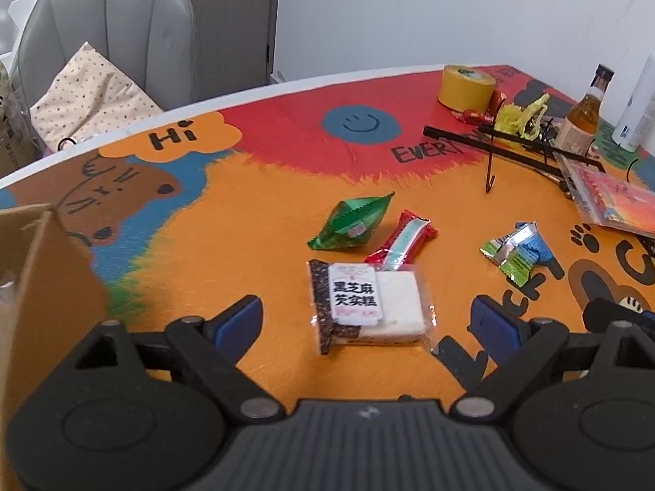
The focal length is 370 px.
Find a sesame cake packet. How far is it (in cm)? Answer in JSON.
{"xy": [372, 308], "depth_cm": 21.8}
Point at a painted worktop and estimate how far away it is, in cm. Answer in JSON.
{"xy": [253, 228], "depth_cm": 28.7}
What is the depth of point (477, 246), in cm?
31.2
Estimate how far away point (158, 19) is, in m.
0.685
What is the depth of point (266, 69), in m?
1.925
